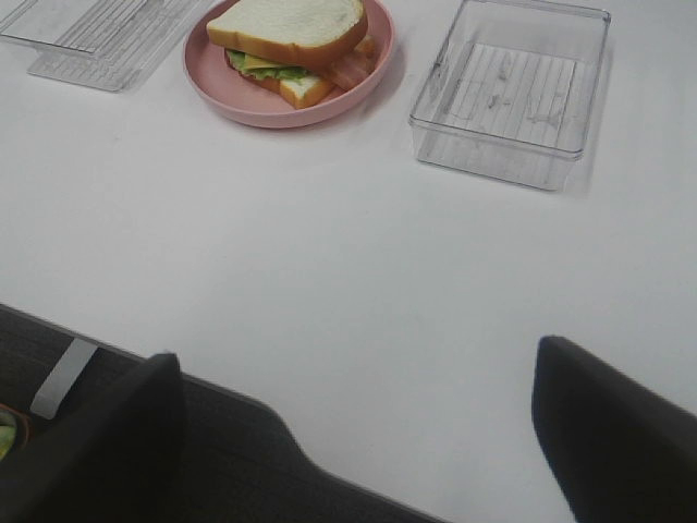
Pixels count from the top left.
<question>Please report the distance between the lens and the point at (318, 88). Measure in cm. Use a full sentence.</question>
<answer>Measured from the camera, the point at (318, 88) is 50.1 centimetres away.</answer>
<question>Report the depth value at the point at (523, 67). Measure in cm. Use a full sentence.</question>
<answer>The point at (523, 67) lies at roughly 52.8 centimetres from the camera.</answer>
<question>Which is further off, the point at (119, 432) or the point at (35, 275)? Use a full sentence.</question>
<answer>Between the point at (119, 432) and the point at (35, 275), the object deeper in the scene is the point at (35, 275).</answer>
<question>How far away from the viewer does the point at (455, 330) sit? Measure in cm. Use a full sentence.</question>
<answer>Looking through the camera, the point at (455, 330) is about 37.6 centimetres away.</answer>
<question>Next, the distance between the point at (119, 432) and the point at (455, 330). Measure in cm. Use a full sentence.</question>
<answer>The actual distance between the point at (119, 432) and the point at (455, 330) is close to 30.8 centimetres.</answer>
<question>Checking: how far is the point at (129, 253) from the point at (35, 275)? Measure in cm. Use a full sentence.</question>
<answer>The distance separating the point at (129, 253) and the point at (35, 275) is roughly 7.2 centimetres.</answer>
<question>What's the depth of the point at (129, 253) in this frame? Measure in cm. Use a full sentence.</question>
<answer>As far as I can tell, the point at (129, 253) is 43.1 centimetres from the camera.</answer>
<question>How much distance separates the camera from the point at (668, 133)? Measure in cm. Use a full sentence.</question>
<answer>The depth of the point at (668, 133) is 46.7 centimetres.</answer>
